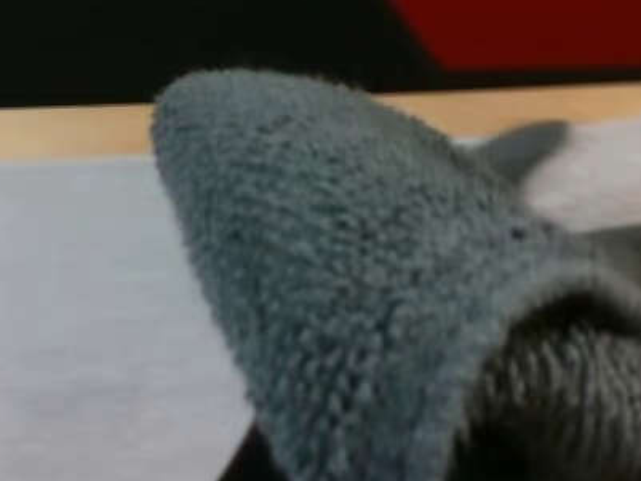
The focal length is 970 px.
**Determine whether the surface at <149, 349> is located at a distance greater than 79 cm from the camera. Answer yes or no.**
no

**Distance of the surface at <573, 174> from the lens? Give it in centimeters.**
49.1

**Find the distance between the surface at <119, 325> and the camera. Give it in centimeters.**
49.9

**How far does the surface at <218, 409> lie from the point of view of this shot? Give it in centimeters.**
46.4

